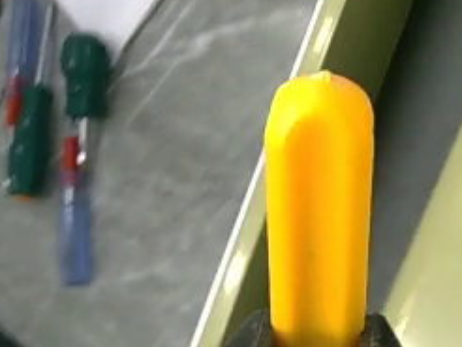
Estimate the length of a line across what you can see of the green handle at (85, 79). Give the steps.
True size ≈ 5.7 cm
Edges: (85, 34), (85, 117)
Apparent size = 117 - 34 = 83 px
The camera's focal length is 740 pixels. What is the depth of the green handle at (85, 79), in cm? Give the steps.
Depth = focal length × true size / apparent size = 740 × 5.7 / 83 = 50.8 cm
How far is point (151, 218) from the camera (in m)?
0.516
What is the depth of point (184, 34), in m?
0.514
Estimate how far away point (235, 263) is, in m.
0.331
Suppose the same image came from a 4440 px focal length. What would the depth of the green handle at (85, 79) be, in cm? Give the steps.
Depth = focal length × true size / apparent size = 4440 × 5.7 / 83 = 304.9 cm
